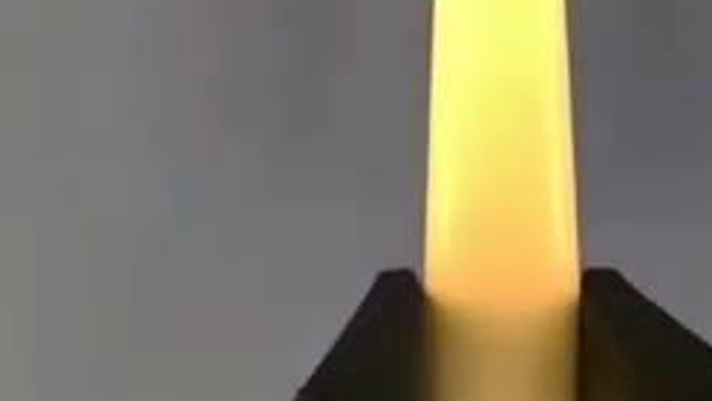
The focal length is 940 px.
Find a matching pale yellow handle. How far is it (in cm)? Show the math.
Position in the image: (503, 269)
Endpoints: (426, 221), (573, 217)
Apparent size = sqrt((573 - 426)^2 + (221 - 217)^2) = 147 px
Actual size ≈ 1.5 cm
Depth = focal length * actual size / apparent size = 940 * 1.5 / 147 = 9.6 cm
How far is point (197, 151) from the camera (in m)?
0.128
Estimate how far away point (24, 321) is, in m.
0.145
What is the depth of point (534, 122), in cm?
9.7
